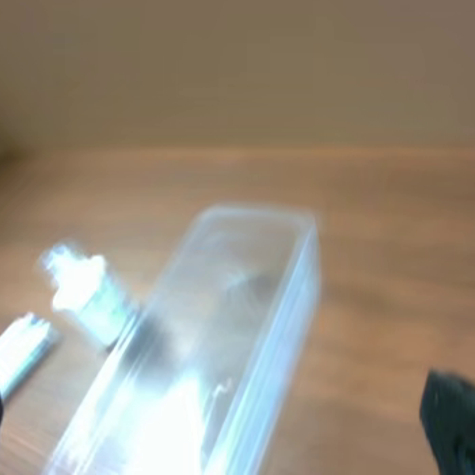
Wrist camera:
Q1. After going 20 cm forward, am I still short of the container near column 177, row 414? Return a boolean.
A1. true

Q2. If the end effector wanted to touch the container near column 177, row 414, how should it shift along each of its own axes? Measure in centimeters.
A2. The gripper should go 5 cm left, 27 cm down and 25 cm forward.

